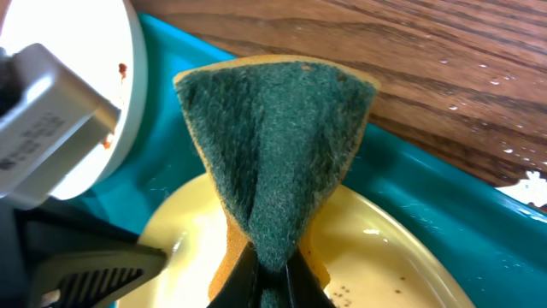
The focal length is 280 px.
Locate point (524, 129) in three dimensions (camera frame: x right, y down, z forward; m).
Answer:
(0.090, -0.008, 0.098)

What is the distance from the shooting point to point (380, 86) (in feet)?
0.41

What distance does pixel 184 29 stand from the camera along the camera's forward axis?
200 millimetres

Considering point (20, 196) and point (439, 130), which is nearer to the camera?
point (20, 196)

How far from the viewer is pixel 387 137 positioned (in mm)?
106

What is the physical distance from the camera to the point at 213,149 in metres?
0.08

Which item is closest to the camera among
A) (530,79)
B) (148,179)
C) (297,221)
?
(297,221)

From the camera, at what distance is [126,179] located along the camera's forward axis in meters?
0.20

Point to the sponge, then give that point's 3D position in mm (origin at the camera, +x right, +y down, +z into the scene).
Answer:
[273,146], at (1, -2, 79)

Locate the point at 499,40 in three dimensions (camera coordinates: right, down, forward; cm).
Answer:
(8.7, -4.3, 10.5)

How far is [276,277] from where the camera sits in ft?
0.25

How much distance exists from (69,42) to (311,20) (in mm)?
234

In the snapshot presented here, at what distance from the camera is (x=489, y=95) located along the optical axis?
0.342 feet

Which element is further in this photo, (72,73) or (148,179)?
(148,179)

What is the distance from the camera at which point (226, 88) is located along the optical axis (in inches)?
3.21

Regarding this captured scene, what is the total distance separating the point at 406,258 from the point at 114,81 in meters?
0.23

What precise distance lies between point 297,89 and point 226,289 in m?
0.05

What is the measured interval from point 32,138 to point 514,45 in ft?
0.53
